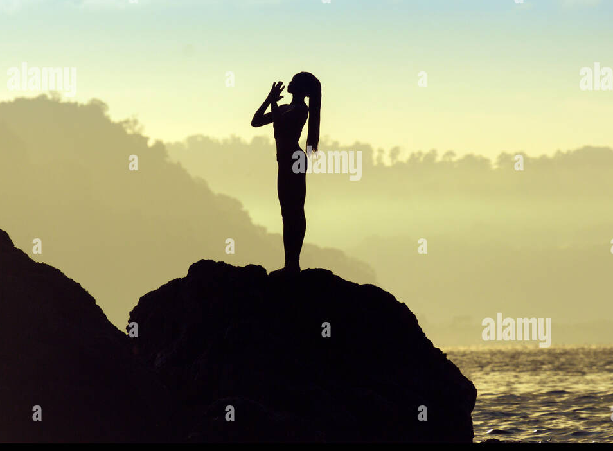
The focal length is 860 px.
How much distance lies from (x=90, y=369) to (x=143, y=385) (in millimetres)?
998

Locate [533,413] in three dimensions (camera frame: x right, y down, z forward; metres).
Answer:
(8.84, 7.31, 33.69)

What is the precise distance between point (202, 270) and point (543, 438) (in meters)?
13.2

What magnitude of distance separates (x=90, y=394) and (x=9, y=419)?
1.32m

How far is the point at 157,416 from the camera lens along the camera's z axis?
15.2 metres

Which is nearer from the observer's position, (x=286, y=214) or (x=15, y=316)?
(x=15, y=316)

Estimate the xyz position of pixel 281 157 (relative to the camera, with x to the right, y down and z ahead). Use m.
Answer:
(-0.52, -1.44, 18.24)

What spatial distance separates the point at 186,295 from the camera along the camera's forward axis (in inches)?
696

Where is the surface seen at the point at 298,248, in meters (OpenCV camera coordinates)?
(-0.17, 0.48, 18.29)

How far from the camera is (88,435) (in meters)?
14.5

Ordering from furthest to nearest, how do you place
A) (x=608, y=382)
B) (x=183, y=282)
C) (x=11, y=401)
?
(x=608, y=382) → (x=183, y=282) → (x=11, y=401)

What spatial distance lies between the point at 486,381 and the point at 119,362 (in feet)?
170

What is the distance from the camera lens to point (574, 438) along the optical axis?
2576cm

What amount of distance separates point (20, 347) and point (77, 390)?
1.19 meters

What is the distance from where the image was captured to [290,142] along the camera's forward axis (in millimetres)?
18070

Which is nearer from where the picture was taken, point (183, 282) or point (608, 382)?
point (183, 282)

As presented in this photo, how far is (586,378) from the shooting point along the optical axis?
64366 mm

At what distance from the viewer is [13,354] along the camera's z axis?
14.5 meters

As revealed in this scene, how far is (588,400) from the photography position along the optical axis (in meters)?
40.7

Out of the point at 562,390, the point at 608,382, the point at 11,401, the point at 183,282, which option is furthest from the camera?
the point at 608,382

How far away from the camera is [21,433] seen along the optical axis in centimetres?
1405

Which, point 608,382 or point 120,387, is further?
point 608,382

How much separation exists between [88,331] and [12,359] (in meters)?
1.38
